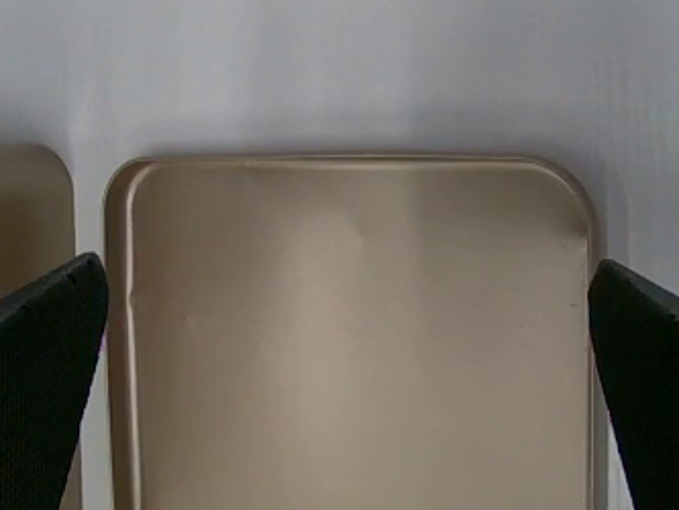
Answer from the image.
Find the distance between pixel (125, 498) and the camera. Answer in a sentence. The depth is 33.5cm.
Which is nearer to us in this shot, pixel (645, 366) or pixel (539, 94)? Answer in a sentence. It's pixel (645, 366).
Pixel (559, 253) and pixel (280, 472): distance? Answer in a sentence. It comes to 13.2cm.
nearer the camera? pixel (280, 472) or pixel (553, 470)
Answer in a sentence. Pixel (553, 470) is in front.
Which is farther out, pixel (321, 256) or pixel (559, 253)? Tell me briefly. Pixel (321, 256), I'd say.
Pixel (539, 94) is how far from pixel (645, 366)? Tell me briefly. 13.0cm
